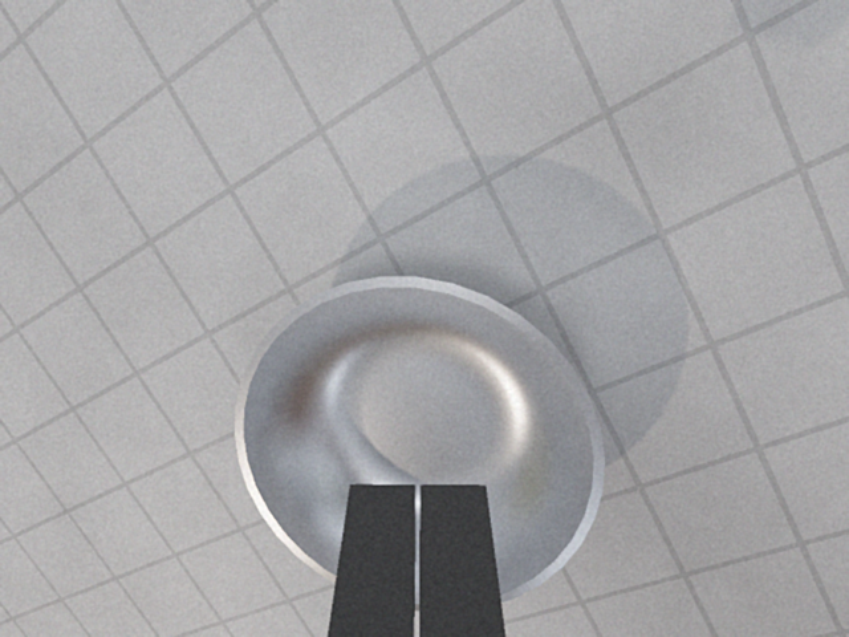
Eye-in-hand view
Input: What's the range from the camera to the bowl at [419, 421]?
Output: 7.4 inches
Input: Side of the spot at [468, 393] with respect to the end effector: left or right?
Output: right
Input: Side of the spot at [572, 370] with respect to the end effector: left or right?
Output: right
Input: What is the current distance between the fingertips and the spot at [216, 442]?
Output: 5.8 inches
